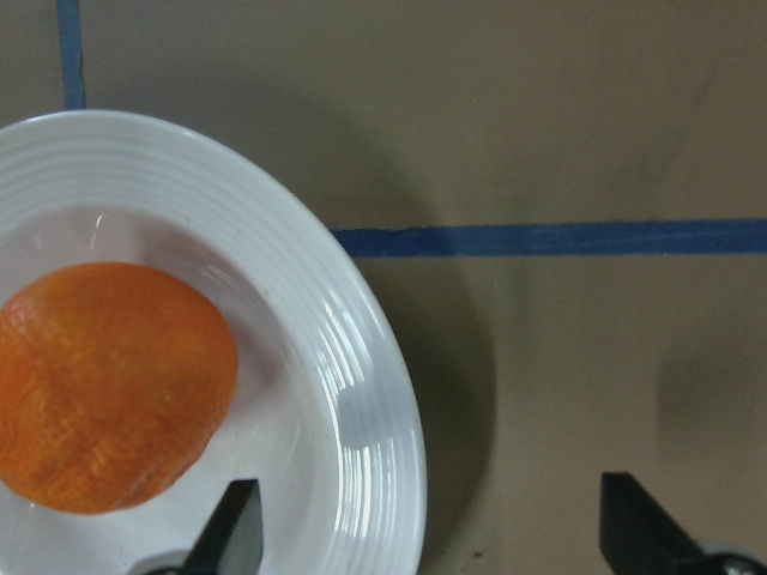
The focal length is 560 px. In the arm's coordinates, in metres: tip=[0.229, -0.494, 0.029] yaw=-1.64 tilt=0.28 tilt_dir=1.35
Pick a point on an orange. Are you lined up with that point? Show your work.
Orange: pixel (118, 356)
Going straight down, the gripper lands at: (428, 484)
Offset right in the picture: about -0.080 m
Offset up in the picture: about 0.041 m
Picture right, in the arm's axes = (cos(yaw), sin(yaw)) = (cos(-1.64), sin(-1.64)) = (-0.069, -0.998)
Picture up, in the arm's axes = (-sin(yaw), cos(yaw)) = (0.998, -0.069)
Move = offset right * picture right + offset up * picture up = -0.080 * (-0.069, -0.998) + 0.041 * (0.998, -0.069) = (0.046, 0.077) m
Goal = tip + move = (0.229, -0.494) + (0.046, 0.077) = (0.275, -0.417) m
Distance to move = sqrt(0.046^2 + 0.077^2) = 0.090 m
Lined up (within 0.02 m)? 0.090 >= 0.02, so no
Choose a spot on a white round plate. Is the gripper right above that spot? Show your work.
White round plate: pixel (100, 185)
Going straight down, the gripper lands at: (428, 484)
Offset right in the picture: about -0.106 m
Offset up in the picture: about 0.091 m
Picture right, in the arm's axes = (cos(yaw), sin(yaw)) = (cos(-1.64), sin(-1.64)) = (-0.069, -0.998)
Picture up, in the arm's axes = (-sin(yaw), cos(yaw)) = (0.998, -0.069)
Move = offset right * picture right + offset up * picture up = -0.106 * (-0.069, -0.998) + 0.091 * (0.998, -0.069) = (0.098, 0.100) m
Goal = tip + move = (0.229, -0.494) + (0.098, 0.100) = (0.327, -0.394) m
Distance to move = sqrt(0.098^2 + 0.100^2) = 0.140 m
Lined up (within 0.02 m)? 0.140 >= 0.02, so no
